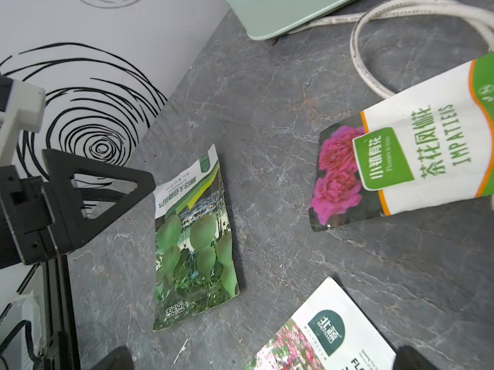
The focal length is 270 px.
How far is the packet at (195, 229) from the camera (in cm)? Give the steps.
True size: about 17.2 cm
Endpoints: (195, 314), (196, 161)
Size in pixels = sqrt((196 - 195)^2 + (314 - 161)^2) = 153 px
Distance from the camera = focal length * true size / size in pixels = 270 * 17.2 / 153 = 30.4 cm
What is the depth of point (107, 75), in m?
0.454
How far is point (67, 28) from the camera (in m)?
0.397
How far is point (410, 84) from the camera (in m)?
0.221
